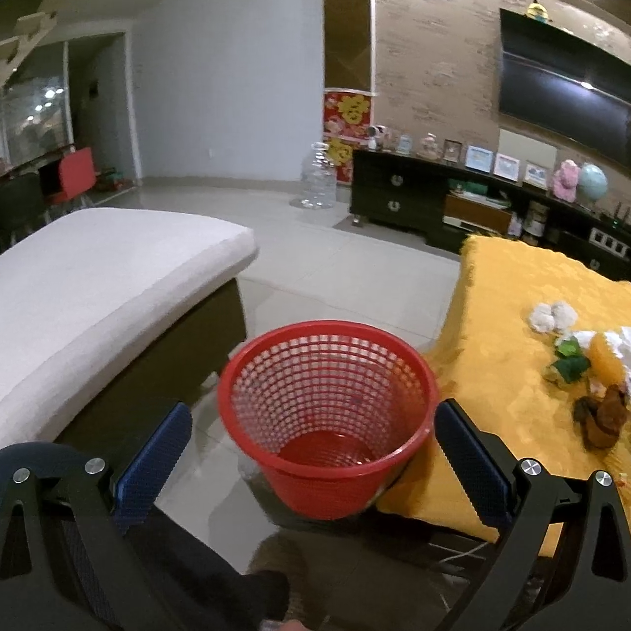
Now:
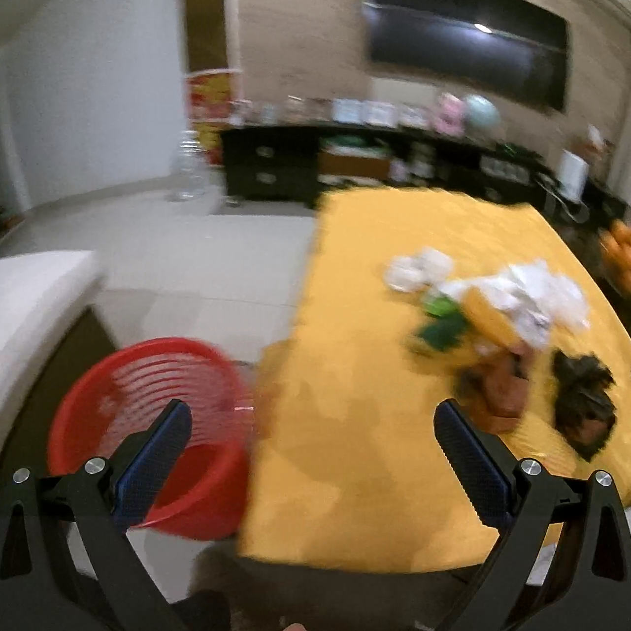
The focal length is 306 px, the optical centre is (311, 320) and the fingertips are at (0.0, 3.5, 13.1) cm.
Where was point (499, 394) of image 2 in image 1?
[610, 420]
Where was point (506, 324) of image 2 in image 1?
[619, 367]
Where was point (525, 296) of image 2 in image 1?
[628, 352]
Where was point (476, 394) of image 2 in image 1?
[591, 418]
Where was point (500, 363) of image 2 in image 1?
[609, 398]
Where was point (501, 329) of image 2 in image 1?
[616, 369]
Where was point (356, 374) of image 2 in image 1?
[508, 388]
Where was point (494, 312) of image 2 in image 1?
[612, 356]
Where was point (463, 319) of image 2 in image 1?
[587, 359]
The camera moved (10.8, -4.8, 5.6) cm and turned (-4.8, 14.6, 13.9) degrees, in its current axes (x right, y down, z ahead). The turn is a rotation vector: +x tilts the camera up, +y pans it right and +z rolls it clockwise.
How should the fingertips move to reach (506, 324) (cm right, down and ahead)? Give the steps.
In image 1: (619, 367)
Lens distortion: too large to triangulate
Depth by eye ≈ 22.1 cm
Right of the camera ≈ 16.5 cm
Down from the camera ≈ 0.3 cm
Offset = (right, down, depth) - fingertips = (16.5, 0.3, 22.1) - (0.0, 3.5, 13.1) = (16.5, -3.2, 9.0) cm
If I closed now, would that point be between the fingertips? no
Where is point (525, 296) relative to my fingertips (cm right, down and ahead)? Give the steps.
In image 1: (628, 352)
Lens distortion: too large to triangulate
Depth by eye ≈ 26.1 cm
Right of the camera ≈ 22.4 cm
Down from the camera ≈ -2.6 cm
Offset = (right, down, depth) - fingertips = (22.4, -2.6, 26.1) - (0.0, 3.5, 13.1) = (22.4, -6.1, 13.0) cm
If I closed now, would that point be between the fingertips? no
